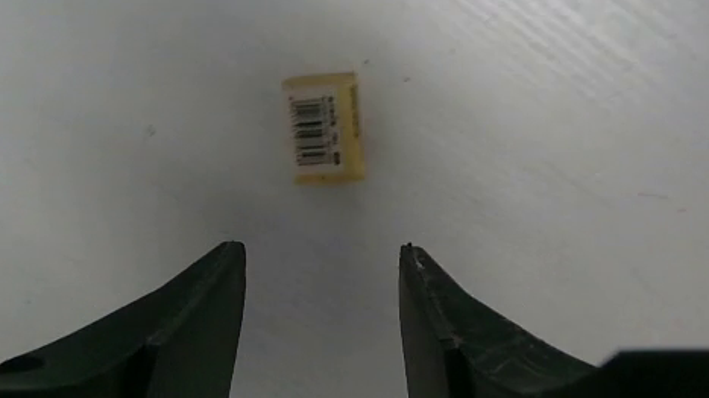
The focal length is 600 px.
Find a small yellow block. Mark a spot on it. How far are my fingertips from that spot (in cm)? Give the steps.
Where the fingertips would meet: pixel (319, 258), depth ≈ 14.9 cm
Small yellow block: pixel (322, 126), depth ≈ 17.8 cm
Ahead = object depth − fingertip depth = 17.8 − 14.9 = 2.9 cm
Right of the fingertips ≈ 0.0 cm
Down from the fingertips ≈ -3.6 cm
Total distance = √(ahead² + right² + down²) = √(2.9² + 0.0² + (-3.6)²) = 4.6 cm
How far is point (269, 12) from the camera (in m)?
0.183
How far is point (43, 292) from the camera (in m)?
0.219
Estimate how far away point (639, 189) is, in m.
0.189
